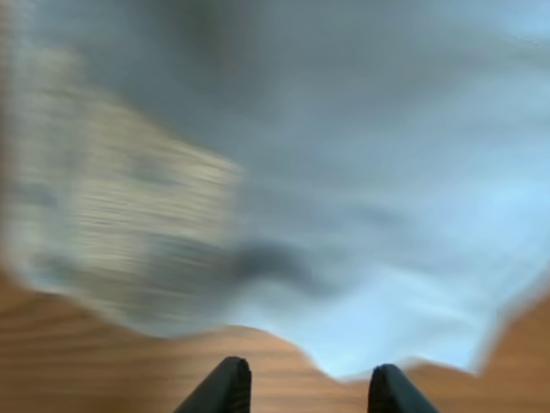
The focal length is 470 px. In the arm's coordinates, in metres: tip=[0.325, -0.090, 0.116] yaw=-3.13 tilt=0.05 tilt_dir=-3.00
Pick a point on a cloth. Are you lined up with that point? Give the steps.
Cloth: pixel (329, 140)
Going straight down, the gripper lands at: (296, 169)
Offset right in the picture ≈ 0.014 m
Offset up in the picture ≈ 0.013 m
Picture right, in the arm's axes = (cos(yaw), sin(yaw)) = (cos(-3.13), sin(-3.13)) = (-1.000, -0.012)
Picture up, in the arm's axes = (-sin(yaw), cos(yaw)) = (0.012, -1.000)
Move = offset right × picture right + offset up × picture up = 0.014 × (-1.000, -0.012) + 0.013 × (0.012, -1.000) = (-0.014, -0.013) m
Target = tip + move = (0.325, -0.090) + (-0.014, -0.013) = (0.311, -0.103) m
Length of the move = √((-0.014)² + (-0.013)²) = 0.019 m
Lined up (within 0.02 m)? 0.019 < 0.02, so yes
